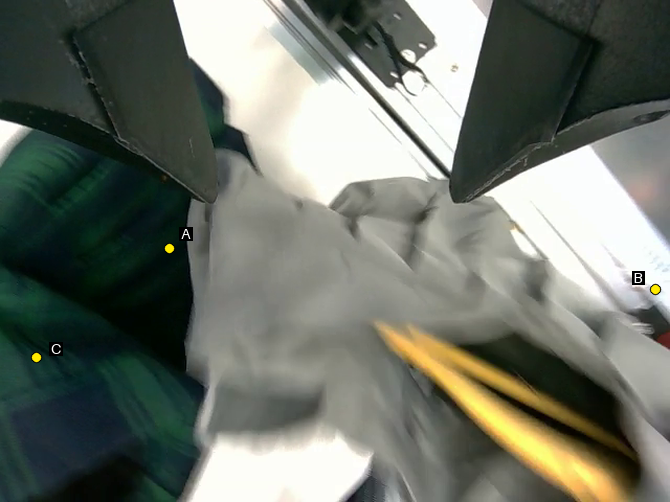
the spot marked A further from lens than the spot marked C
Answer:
yes
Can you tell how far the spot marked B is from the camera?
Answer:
50.4 cm
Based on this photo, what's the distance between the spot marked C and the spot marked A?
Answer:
16.4 cm
